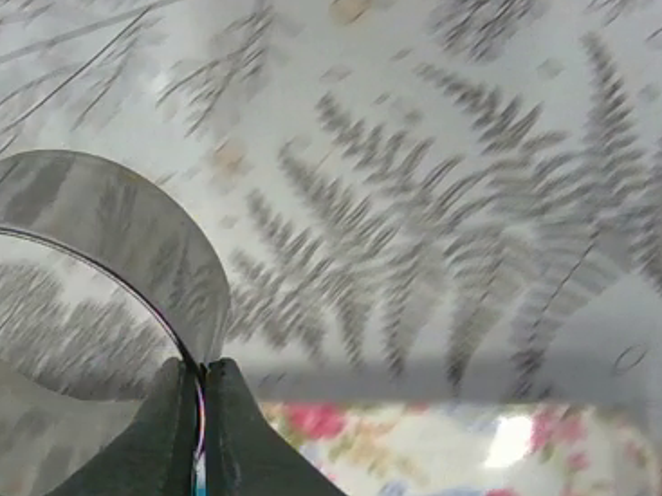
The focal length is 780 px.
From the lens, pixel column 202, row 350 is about 13 cm away.
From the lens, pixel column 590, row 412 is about 25 cm away.
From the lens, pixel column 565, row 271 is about 24 cm away.
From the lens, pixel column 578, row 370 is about 25 cm away.
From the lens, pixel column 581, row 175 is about 23 cm away.
